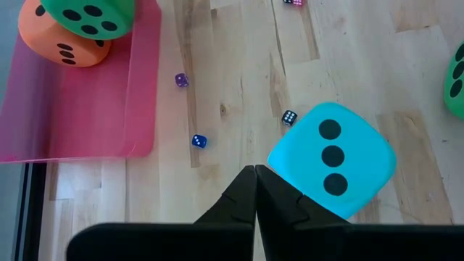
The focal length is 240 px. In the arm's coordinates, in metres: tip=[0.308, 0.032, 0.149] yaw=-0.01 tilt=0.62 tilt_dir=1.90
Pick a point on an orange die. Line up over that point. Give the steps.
Orange die: at (75, 51)
Where the gripper would land: (278, 182)
Gap right in the image ~ -0.264 m
Gap up in the image ~ 0.179 m
Image right, in the arm's axes = (cos(yaw), sin(yaw)) = (cos(-0.01), sin(-0.01)) = (1.000, -0.010)
Image up, in the arm's axes = (-sin(yaw), cos(yaw)) = (0.010, 1.000)
Move = gap right * image right + gap up * image up = -0.264 * (1.000, -0.010) + 0.179 * (0.010, 1.000) = (-0.262, 0.182) m
New position = tip + move = (0.308, 0.032) + (-0.262, 0.182) = (0.046, 0.214) m
Length of the move = sqrt((-0.262)**2 + 0.182**2) = 0.319 m
Lined up before the move (within 0.02 m)? 0.319 >= 0.02, so no
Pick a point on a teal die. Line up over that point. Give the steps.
Teal die: at (332, 158)
Where the gripper would land: (278, 182)
Gap right in the image ~ 0.048 m
Gap up in the image ~ 0.015 m
Image right, in the arm's axes = (cos(yaw), sin(yaw)) = (cos(-0.01), sin(-0.01)) = (1.000, -0.010)
Image up, in the arm's axes = (-sin(yaw), cos(yaw)) = (0.010, 1.000)
Move = gap right * image right + gap up * image up = 0.048 * (1.000, -0.010) + 0.015 * (0.010, 1.000) = (0.048, 0.015) m
New position = tip + move = (0.308, 0.032) + (0.048, 0.015) = (0.356, 0.047) m
Length of the move = sqrt(0.048**2 + 0.015**2) = 0.050 m
Lined up before the move (within 0.02 m)? 0.050 >= 0.02, so no
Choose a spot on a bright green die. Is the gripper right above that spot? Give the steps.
Bright green die: at (98, 19)
Where the gripper would land: (278, 182)
Gap right in the image ~ -0.196 m
Gap up in the image ~ 0.191 m
Image right, in the arm's axes = (cos(yaw), sin(yaw)) = (cos(-0.01), sin(-0.01)) = (1.000, -0.010)
Image up, in the arm's axes = (-sin(yaw), cos(yaw)) = (0.010, 1.000)
Move = gap right * image right + gap up * image up = -0.196 * (1.000, -0.010) + 0.191 * (0.010, 1.000) = (-0.194, 0.193) m
New position = tip + move = (0.308, 0.032) + (-0.194, 0.193) = (0.114, 0.225) m
Length of the move = sqrt((-0.194)**2 + 0.193**2) = 0.274 m
Lined up (within 0.02 m)? 0.274 >= 0.02, so no
